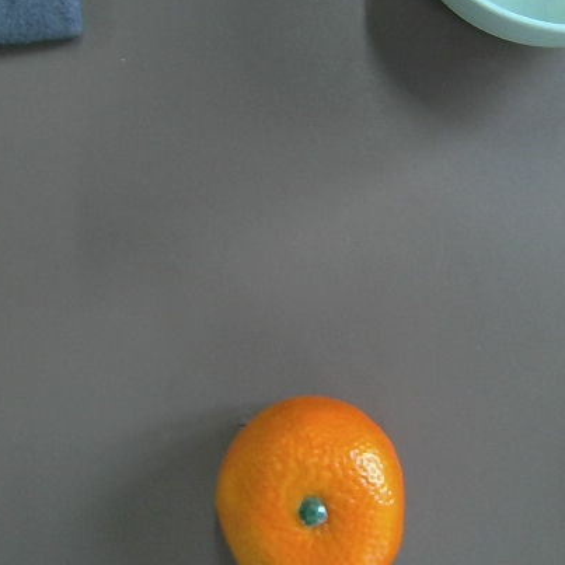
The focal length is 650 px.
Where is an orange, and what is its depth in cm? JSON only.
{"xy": [310, 477], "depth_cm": 22.3}
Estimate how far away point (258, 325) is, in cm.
28.5
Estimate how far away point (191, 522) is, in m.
0.28
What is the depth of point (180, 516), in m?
0.28
